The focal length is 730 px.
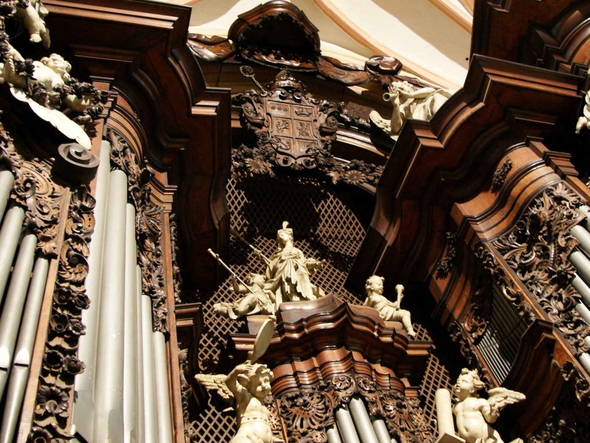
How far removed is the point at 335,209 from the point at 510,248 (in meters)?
2.66

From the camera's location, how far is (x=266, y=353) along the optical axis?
5.83 m

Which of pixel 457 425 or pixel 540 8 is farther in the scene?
pixel 540 8

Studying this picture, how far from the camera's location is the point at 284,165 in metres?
8.37

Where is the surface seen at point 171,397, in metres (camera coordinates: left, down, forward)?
(0.72, 1.04, 4.37)

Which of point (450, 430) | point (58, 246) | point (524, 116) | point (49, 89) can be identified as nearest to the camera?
point (58, 246)

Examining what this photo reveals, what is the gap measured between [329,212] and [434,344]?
6.67 feet

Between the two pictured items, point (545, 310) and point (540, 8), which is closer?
point (545, 310)

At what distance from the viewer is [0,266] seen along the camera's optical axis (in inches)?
126

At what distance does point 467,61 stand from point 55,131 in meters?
8.91

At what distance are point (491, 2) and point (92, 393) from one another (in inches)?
246

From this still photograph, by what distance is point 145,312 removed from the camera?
4.57m

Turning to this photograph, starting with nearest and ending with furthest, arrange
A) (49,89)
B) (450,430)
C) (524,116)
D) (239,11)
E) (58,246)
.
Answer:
(58,246), (49,89), (450,430), (524,116), (239,11)

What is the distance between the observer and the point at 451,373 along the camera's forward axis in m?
7.32

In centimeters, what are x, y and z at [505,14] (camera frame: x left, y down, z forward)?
(-227, -223, 772)

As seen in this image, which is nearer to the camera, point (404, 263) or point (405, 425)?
point (405, 425)

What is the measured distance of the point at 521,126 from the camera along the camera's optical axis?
697 cm

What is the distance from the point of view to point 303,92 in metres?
9.48

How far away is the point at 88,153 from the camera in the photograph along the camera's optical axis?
14.3 feet

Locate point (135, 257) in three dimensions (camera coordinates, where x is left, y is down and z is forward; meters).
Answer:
(1.01, 0.23, 4.66)

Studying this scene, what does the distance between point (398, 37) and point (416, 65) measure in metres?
0.74

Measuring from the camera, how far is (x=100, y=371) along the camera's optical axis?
3429 millimetres

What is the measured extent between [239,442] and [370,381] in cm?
133
